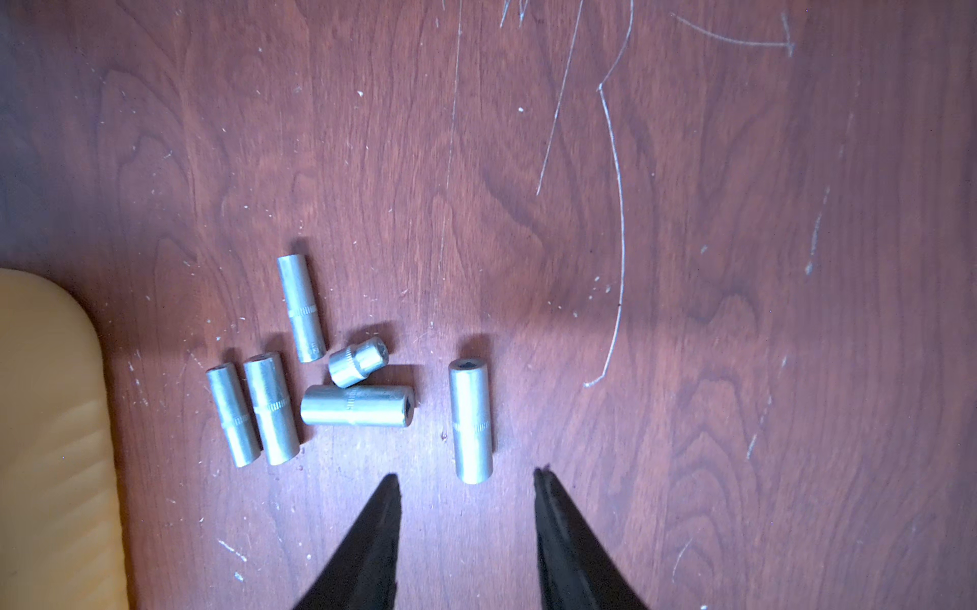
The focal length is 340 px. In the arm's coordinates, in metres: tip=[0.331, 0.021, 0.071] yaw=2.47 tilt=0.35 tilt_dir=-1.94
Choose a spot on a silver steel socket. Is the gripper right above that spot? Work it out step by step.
Silver steel socket: at (300, 301)
Where the gripper would land: (489, 416)
Offset right in the image ~ -0.083 m
Offset up in the image ~ 0.042 m
Image right, in the arm's axes = (cos(yaw), sin(yaw)) = (cos(2.47), sin(2.47)) = (-0.783, 0.622)
Image up, in the arm's axes = (-sin(yaw), cos(yaw)) = (-0.622, -0.783)
Move = offset right * image right + offset up * image up = -0.083 * (-0.783, 0.622) + 0.042 * (-0.622, -0.783) = (0.039, -0.085) m
New position = tip + move = (0.331, 0.021) + (0.039, -0.085) = (0.370, -0.064) m
Distance to move = sqrt(0.039**2 + (-0.085)**2) = 0.094 m
Lined up (within 0.02 m)? 0.094 >= 0.02, so no
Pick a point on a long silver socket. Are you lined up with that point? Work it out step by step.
Long silver socket: at (262, 369)
Where the gripper would land: (489, 416)
Offset right in the image ~ -0.102 m
Offset up in the image ~ 0.013 m
Image right, in the arm's axes = (cos(yaw), sin(yaw)) = (cos(2.47), sin(2.47)) = (-0.783, 0.622)
Image up, in the arm's axes = (-sin(yaw), cos(yaw)) = (-0.622, -0.783)
Move = offset right * image right + offset up * image up = -0.102 * (-0.783, 0.622) + 0.013 * (-0.622, -0.783) = (0.072, -0.074) m
New position = tip + move = (0.331, 0.021) + (0.072, -0.074) = (0.403, -0.053) m
Distance to move = sqrt(0.072**2 + (-0.074)**2) = 0.103 m
Lined up (within 0.02 m)? 0.103 >= 0.02, so no
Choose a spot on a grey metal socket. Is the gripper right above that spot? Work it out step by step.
Grey metal socket: at (222, 375)
Where the gripper would land: (489, 416)
Offset right in the image ~ -0.126 m
Offset up in the image ~ 0.009 m
Image right, in the arm's axes = (cos(yaw), sin(yaw)) = (cos(2.47), sin(2.47)) = (-0.783, 0.622)
Image up, in the arm's axes = (-sin(yaw), cos(yaw)) = (-0.622, -0.783)
Move = offset right * image right + offset up * image up = -0.126 * (-0.783, 0.622) + 0.009 * (-0.622, -0.783) = (0.093, -0.085) m
New position = tip + move = (0.331, 0.021) + (0.093, -0.085) = (0.424, -0.064) m
Distance to move = sqrt(0.093**2 + (-0.085)**2) = 0.126 m
Lined up (within 0.02 m)? 0.126 >= 0.02, so no
